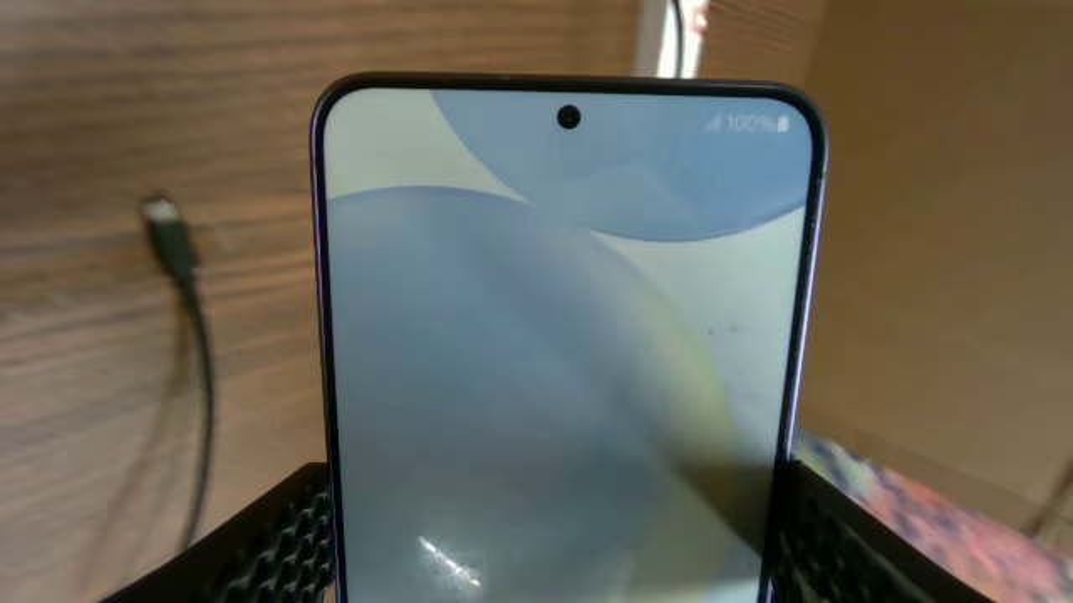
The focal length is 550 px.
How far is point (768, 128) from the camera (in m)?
0.076
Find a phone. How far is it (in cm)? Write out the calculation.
Position in the image: (567, 220)
Endpoints: (322, 338), (802, 338)
Apparent size = 802 - 322 = 480 px
True size ~ 7.2 cm
Distance from the camera = focal length * true size / apparent size = 550 * 7.2 / 480 = 8.2 cm
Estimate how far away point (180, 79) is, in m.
0.191
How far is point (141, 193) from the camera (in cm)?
19.5
